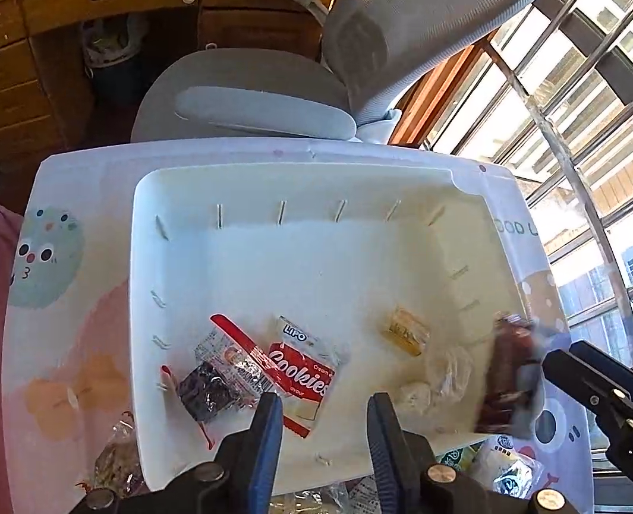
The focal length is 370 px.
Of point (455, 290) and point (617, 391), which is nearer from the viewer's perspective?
point (617, 391)

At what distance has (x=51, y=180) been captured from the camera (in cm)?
34.9

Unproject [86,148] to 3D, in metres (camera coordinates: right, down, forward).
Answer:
(-0.870, -0.450, 1.166)

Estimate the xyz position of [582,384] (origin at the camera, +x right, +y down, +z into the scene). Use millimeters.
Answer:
(141, 61, 148)

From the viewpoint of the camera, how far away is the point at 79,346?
11.04 inches

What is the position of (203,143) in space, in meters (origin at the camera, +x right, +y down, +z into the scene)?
(-0.133, -0.139, 0.411)

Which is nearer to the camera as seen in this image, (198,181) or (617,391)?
(617,391)

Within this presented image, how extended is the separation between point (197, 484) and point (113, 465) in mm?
231

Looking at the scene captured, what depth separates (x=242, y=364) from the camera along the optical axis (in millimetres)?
289

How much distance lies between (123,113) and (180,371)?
54.22 inches

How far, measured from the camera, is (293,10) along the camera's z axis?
82.8cm

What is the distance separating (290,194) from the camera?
1.117 feet

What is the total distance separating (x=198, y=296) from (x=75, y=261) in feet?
0.47

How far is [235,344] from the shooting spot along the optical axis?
0.964 ft

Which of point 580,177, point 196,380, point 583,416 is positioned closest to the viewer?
point 196,380

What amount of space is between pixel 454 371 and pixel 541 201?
478 mm

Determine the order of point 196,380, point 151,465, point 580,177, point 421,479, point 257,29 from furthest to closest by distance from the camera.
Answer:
point 257,29 → point 580,177 → point 196,380 → point 151,465 → point 421,479

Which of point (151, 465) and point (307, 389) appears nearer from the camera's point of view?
point (151, 465)

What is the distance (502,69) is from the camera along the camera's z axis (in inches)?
24.45

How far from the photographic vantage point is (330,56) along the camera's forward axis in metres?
0.79

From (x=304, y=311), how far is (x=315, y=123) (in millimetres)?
251

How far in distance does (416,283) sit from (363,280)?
61mm

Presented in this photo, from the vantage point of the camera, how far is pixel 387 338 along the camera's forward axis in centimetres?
34.5
